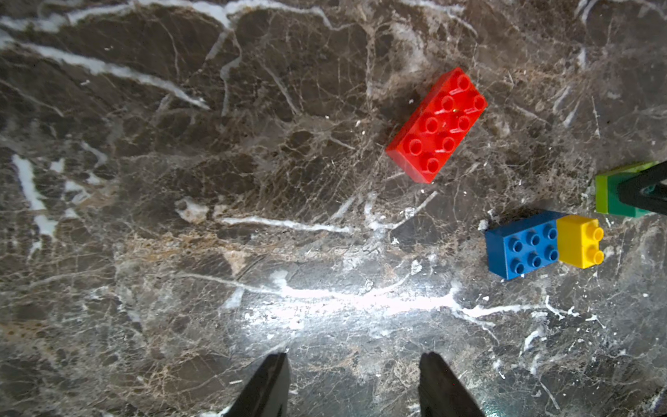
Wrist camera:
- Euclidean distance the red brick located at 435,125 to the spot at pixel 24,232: 22.6 cm.
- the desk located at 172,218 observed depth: 16.4 cm.
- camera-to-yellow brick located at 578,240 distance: 18.6 cm.
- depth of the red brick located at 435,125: 16.7 cm.
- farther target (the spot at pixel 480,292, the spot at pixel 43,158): The spot at pixel 480,292.
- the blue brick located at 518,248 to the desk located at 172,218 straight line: 22.7 cm.
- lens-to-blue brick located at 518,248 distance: 19.3 cm.
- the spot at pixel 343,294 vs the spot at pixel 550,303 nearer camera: The spot at pixel 343,294.
